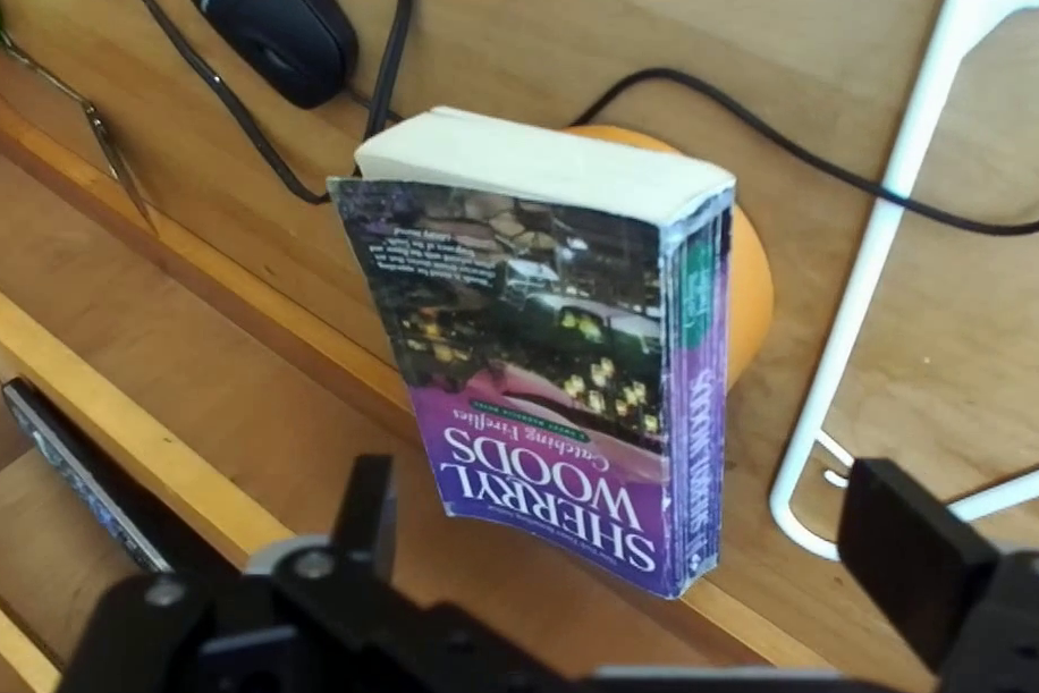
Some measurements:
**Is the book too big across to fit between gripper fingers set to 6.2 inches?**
no

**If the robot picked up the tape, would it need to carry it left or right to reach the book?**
left

